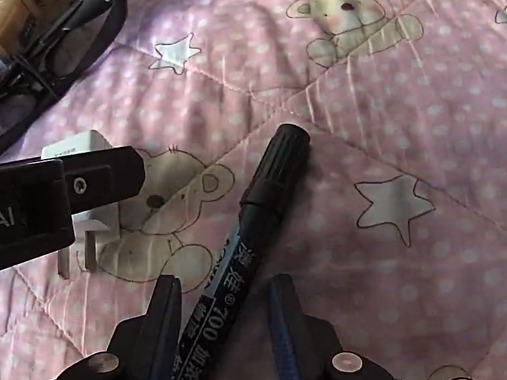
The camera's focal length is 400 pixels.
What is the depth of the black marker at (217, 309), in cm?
12.4
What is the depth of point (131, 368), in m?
0.077
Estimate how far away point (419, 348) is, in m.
0.103
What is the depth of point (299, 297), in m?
0.121
